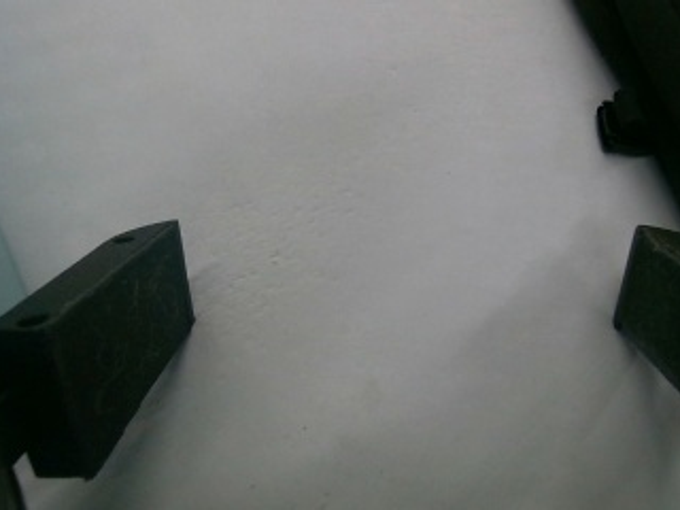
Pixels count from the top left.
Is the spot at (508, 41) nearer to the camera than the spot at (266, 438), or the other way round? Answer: The spot at (266, 438).
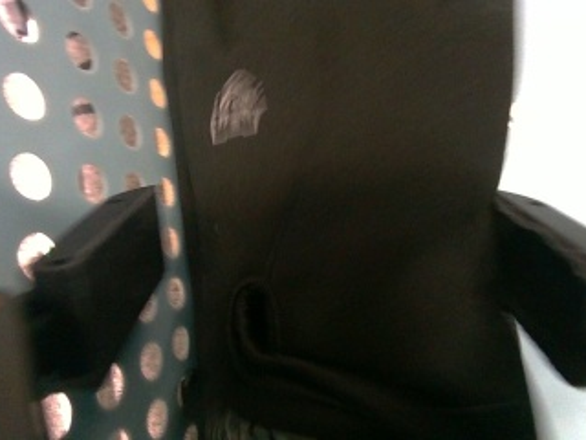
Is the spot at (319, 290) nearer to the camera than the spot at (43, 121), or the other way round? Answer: The spot at (43, 121).
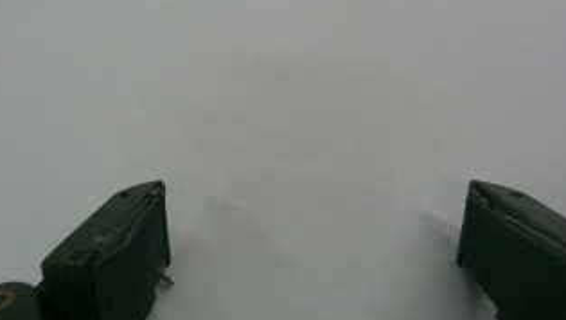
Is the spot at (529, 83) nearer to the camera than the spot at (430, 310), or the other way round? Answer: The spot at (430, 310).
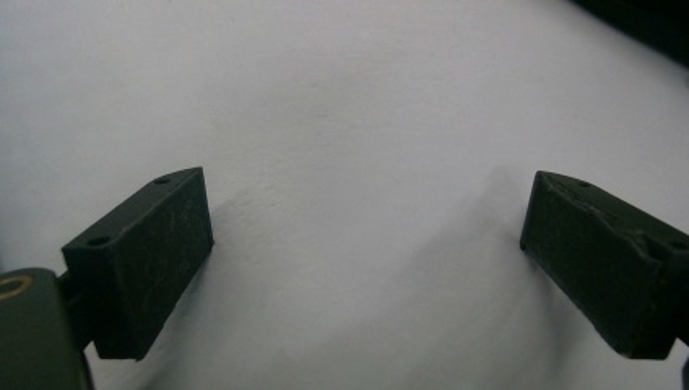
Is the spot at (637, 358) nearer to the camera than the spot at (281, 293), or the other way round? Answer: The spot at (637, 358).
